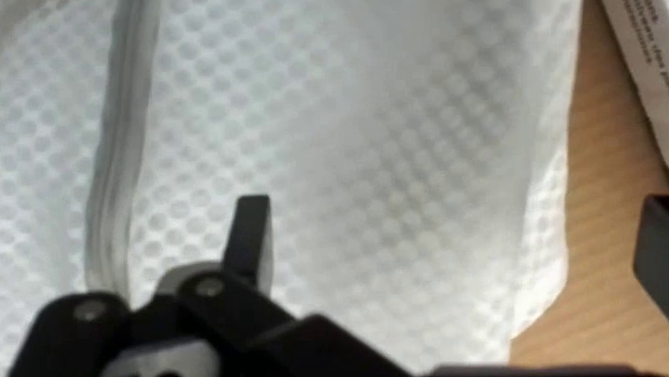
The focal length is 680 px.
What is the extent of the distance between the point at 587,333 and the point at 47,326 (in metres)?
0.219

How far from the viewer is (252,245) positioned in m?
0.133

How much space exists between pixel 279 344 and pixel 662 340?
0.224 metres

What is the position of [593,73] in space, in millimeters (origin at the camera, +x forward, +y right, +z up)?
(250, 96, 43)

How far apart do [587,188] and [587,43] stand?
0.054m

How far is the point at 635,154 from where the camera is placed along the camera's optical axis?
0.255m

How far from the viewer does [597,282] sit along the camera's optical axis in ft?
0.867

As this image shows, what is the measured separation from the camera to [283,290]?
0.199 m

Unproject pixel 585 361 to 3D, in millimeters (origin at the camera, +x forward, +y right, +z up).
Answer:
(270, 98, -68)

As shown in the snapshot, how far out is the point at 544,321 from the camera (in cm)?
26.7

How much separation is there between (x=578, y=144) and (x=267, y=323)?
0.184m

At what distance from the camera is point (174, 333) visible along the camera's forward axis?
0.374 ft

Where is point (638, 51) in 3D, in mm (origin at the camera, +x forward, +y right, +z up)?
(241, 109, 49)

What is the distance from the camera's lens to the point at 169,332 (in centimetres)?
11.4

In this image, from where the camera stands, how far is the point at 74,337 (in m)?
0.102

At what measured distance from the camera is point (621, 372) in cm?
10.1
